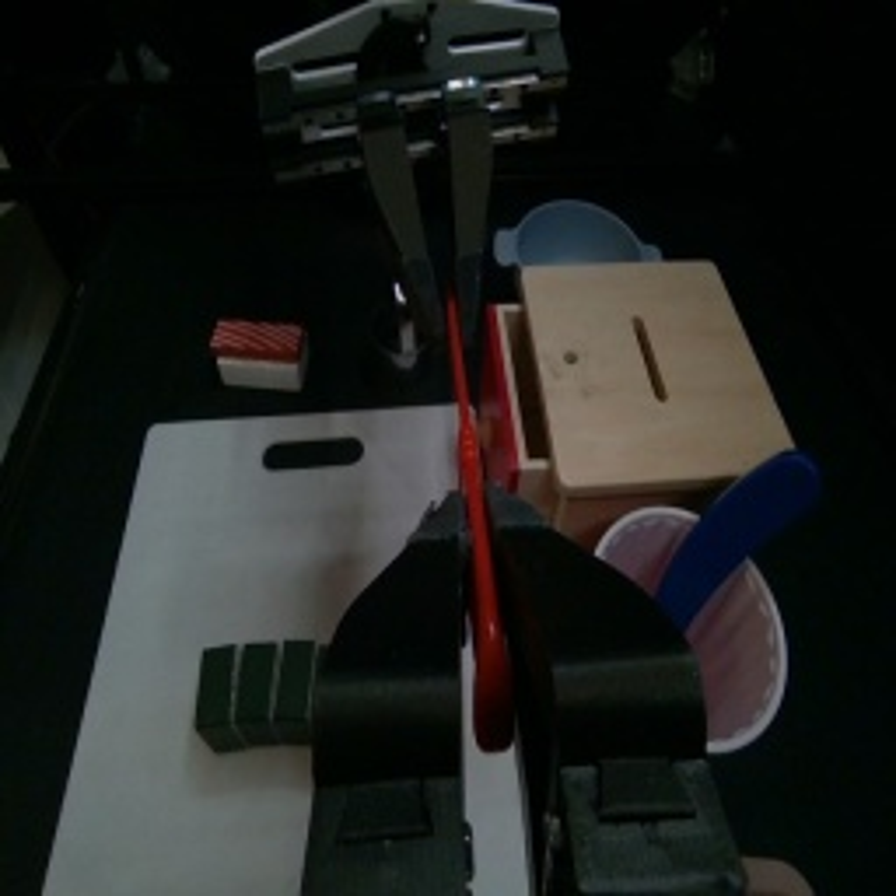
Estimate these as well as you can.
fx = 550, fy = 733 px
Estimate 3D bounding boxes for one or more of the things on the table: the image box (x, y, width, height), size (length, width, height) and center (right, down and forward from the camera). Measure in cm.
red and white block: [210, 318, 98, 74]; [7.8, 3.0, 3.4]; [-15.8, -5.7, 47.1] cm

